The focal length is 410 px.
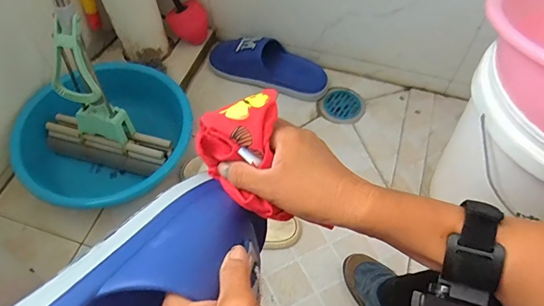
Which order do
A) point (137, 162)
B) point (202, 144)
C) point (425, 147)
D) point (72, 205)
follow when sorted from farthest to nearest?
point (425, 147), point (137, 162), point (72, 205), point (202, 144)

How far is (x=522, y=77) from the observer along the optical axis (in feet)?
1.626

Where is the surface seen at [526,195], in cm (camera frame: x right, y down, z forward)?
(35.7, 6.0, 57.3)

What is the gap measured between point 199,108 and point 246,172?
727 millimetres

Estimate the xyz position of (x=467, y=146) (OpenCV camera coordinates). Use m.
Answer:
(0.333, -0.010, 0.696)

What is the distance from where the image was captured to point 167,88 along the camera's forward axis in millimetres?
899

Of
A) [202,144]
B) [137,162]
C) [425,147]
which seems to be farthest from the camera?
[425,147]

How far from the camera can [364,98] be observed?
1.063 metres

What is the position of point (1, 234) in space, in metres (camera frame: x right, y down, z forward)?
(-0.522, 0.157, 0.789)

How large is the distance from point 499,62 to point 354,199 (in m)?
0.377

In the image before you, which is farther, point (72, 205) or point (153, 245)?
point (72, 205)

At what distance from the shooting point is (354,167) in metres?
0.935

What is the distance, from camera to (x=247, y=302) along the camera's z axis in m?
0.245

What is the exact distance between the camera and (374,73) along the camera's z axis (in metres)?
1.046

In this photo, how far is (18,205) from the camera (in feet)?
2.791

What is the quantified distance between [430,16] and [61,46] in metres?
0.715

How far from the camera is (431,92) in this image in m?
1.020

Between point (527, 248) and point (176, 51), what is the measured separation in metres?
0.899

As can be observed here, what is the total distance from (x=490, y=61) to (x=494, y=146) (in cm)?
12.0

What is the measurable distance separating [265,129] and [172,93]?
2.030 feet

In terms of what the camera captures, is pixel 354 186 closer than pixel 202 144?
Yes

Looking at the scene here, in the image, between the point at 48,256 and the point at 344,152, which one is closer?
the point at 48,256

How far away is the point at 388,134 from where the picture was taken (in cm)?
94.6
